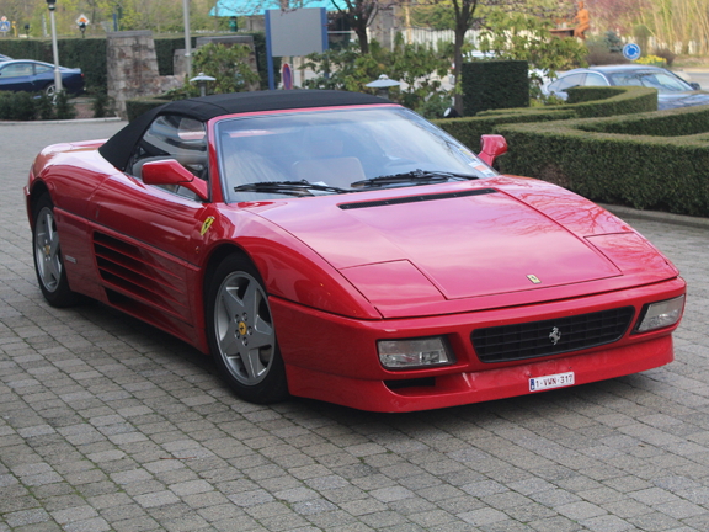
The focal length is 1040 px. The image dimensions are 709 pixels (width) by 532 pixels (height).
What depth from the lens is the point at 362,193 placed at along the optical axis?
5406 millimetres

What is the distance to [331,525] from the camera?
369 cm

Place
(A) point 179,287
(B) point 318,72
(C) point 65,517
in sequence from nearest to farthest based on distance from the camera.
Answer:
1. (C) point 65,517
2. (A) point 179,287
3. (B) point 318,72

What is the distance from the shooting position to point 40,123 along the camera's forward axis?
2837 cm

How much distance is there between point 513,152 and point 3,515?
9408 millimetres

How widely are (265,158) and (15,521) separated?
248 cm

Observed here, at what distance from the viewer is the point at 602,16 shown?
5072 cm

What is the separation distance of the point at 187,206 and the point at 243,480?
190 cm

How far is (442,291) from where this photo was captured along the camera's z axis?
176 inches

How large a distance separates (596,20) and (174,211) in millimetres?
60160

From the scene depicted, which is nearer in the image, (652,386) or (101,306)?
(652,386)

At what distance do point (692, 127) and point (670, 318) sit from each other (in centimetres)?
1030

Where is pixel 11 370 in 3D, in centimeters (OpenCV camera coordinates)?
(-192, 58, 585)

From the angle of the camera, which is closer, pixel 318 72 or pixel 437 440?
pixel 437 440

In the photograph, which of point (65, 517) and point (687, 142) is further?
point (687, 142)

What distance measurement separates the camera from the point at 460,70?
63.8ft

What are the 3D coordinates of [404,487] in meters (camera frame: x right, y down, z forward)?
(0.19, 0.85, 4.03)

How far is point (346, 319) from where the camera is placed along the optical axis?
14.4 feet

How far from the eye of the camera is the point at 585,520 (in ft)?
12.0

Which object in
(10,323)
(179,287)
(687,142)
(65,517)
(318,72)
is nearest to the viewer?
(65,517)

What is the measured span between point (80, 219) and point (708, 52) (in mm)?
51136

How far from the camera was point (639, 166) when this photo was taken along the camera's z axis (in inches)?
422

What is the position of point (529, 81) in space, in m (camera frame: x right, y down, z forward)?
(3.25, -3.41, 19.38)
